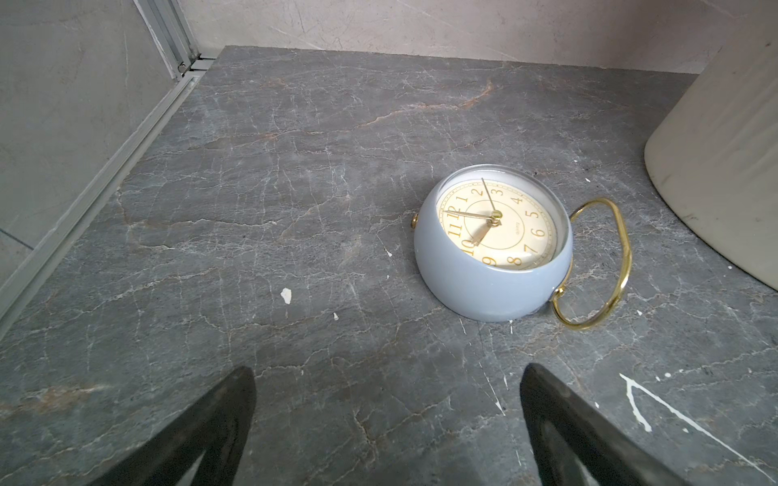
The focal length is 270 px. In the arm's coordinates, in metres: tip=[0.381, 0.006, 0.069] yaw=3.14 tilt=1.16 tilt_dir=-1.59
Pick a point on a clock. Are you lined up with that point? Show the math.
Clock: at (492, 244)
Spot straight below the gripper: (382, 414)
Gap right in the picture ≈ 0.058 m
Gap up in the picture ≈ 0.066 m
Picture right, in the arm's axes = (cos(yaw), sin(yaw)) = (cos(3.14), sin(3.14)) = (-1.000, 0.002)
Picture up, in the arm's axes = (-sin(yaw), cos(yaw)) = (-0.002, -1.000)
Move = gap right × picture right + gap up × picture up = 0.058 × (-1.000, 0.002) + 0.066 × (-0.002, -1.000) = (-0.058, -0.066) m
Goal = tip + move = (0.381, 0.006) + (-0.058, -0.066) = (0.323, -0.060) m
Length of the move = √((-0.058)² + (-0.066)²) = 0.088 m
Lined up (within 0.02 m)? 0.088 ≥ 0.02, so no
